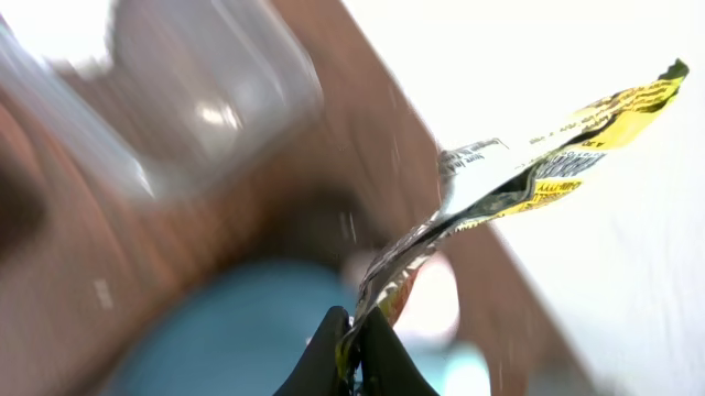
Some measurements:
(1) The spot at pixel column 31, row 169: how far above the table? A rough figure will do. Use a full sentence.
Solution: Relative to the table, the height of the spot at pixel column 31, row 169 is 0 centimeters.
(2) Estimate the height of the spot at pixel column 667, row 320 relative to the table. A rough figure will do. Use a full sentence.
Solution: Relative to the table, the height of the spot at pixel column 667, row 320 is 13 centimeters.
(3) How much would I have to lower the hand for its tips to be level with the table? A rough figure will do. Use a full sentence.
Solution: The tool tip's height over the table is 19 centimeters.
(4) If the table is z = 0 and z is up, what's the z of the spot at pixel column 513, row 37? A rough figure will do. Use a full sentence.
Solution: Measured up from the table, the spot at pixel column 513, row 37 is at 14 centimeters.
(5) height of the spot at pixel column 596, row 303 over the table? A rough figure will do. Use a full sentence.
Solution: Relative to the table, the height of the spot at pixel column 596, row 303 is 7 centimeters.
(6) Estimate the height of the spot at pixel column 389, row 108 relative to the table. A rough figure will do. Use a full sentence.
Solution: Measured up from the table, the spot at pixel column 389, row 108 is at 0 centimeters.
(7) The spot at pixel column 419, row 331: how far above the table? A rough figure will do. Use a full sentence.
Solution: The spot at pixel column 419, row 331 is 8 centimeters above the table.
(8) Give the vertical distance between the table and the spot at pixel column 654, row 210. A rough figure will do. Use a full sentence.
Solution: The spot at pixel column 654, row 210 is 17 centimeters above the table.
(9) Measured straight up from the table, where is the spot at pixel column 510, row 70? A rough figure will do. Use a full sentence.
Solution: Relative to the table, the height of the spot at pixel column 510, row 70 is 12 centimeters.
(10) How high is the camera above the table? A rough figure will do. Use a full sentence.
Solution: The lens's height over the table is 28 centimeters.
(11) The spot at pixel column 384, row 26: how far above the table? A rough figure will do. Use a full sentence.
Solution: Relative to the table, the height of the spot at pixel column 384, row 26 is 3 centimeters.
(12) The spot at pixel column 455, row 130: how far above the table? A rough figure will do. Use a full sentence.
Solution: The spot at pixel column 455, row 130 is 3 centimeters above the table.
